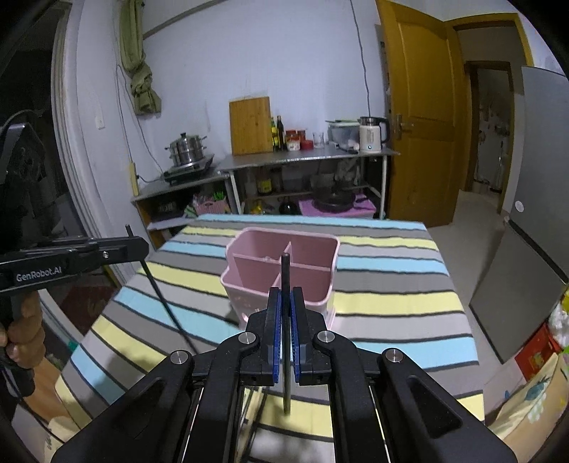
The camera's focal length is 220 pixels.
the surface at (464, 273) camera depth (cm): 117
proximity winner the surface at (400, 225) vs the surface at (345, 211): surface at (400, 225)
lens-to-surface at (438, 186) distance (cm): 147
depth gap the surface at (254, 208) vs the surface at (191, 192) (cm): 28
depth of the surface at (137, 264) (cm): 127
